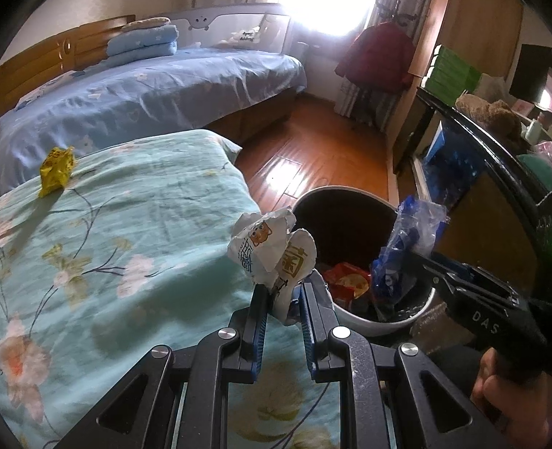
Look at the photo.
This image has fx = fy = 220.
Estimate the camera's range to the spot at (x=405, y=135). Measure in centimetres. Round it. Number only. 106
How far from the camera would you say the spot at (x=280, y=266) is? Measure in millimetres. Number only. 103
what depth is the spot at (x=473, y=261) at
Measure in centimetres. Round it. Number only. 30
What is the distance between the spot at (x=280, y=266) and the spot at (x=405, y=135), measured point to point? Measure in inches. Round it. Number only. 52
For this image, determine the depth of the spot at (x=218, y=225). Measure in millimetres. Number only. 193
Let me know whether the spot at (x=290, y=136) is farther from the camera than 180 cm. Nope
